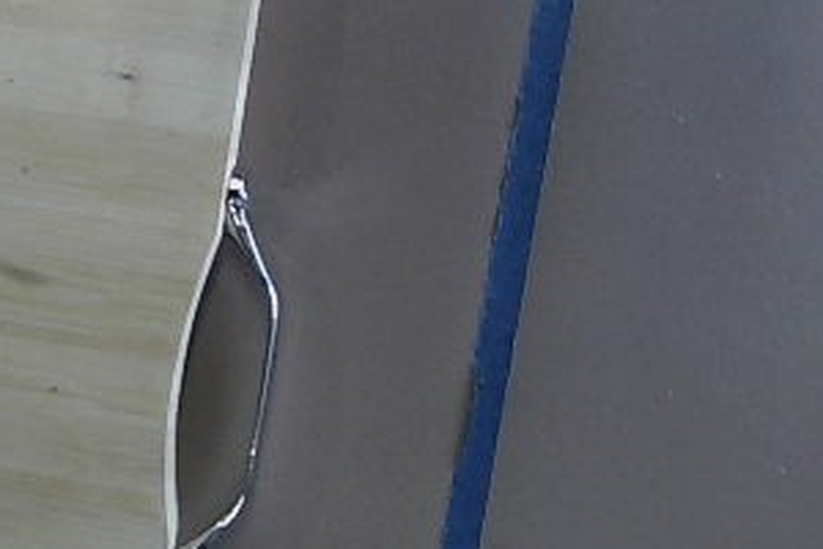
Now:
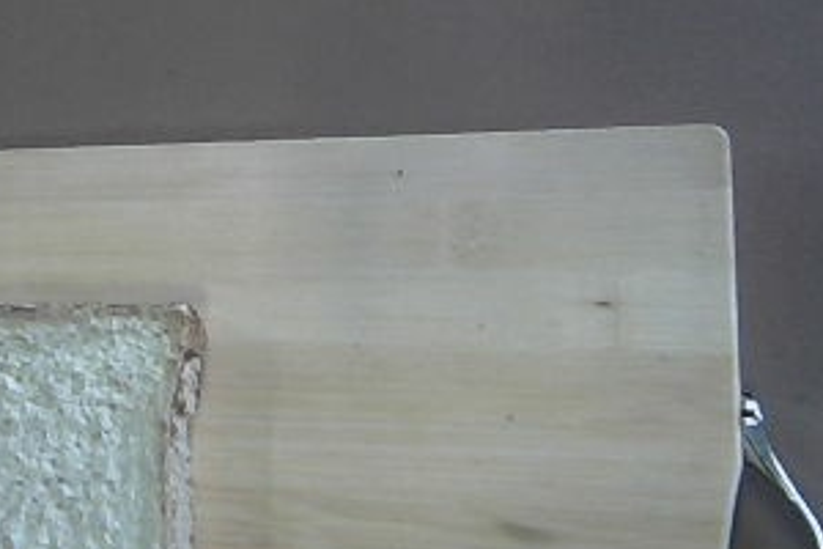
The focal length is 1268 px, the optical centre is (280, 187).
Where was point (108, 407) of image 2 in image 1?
out of view
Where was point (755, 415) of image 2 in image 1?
[240, 194]
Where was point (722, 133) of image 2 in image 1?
out of view
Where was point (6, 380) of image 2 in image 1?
out of view
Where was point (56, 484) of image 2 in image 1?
out of view
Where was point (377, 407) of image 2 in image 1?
out of view
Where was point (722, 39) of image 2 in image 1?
out of view
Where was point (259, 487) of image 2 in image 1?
out of view
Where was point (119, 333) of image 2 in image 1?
out of view
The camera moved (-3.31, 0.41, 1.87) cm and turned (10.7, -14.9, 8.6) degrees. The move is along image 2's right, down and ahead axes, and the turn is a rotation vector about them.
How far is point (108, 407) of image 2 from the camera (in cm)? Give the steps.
In image 1: out of view, so can't triangulate
Depth by eye ≈ 34.4 cm
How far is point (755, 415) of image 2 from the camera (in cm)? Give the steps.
In image 1: (240, 194)
Lens distortion: small
Without the rotation = (240, 194) rotated by (-10.7, 14.9, -8.6) degrees = (597, 418)
Shift in x = 597 - 755 = -158 px
Pixels from centre = 597 - 280 = 317 px
Depth = (focal length × move right - pixels from centre × move ahead) / shift = (1268 × (-3.31) - 317 × 1.87) / (-158) = (-4197.08 - 592.79) / (-158) = -4789.87 / (-158) = 30.3 cm
